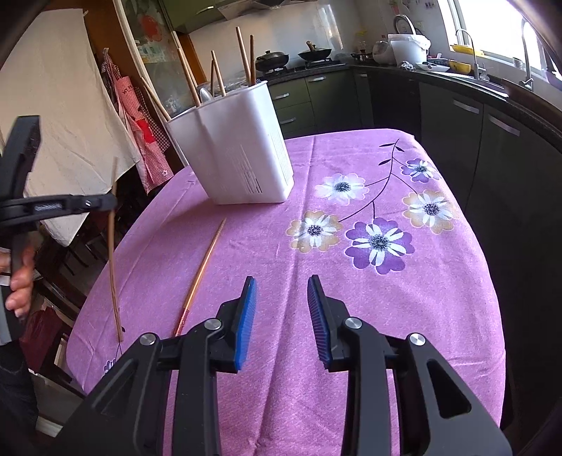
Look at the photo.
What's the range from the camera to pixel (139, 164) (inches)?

42.3 inches

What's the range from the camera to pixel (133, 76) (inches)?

31.9 inches

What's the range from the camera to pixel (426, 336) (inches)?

4.9 inches

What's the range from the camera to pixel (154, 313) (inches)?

8.6 inches

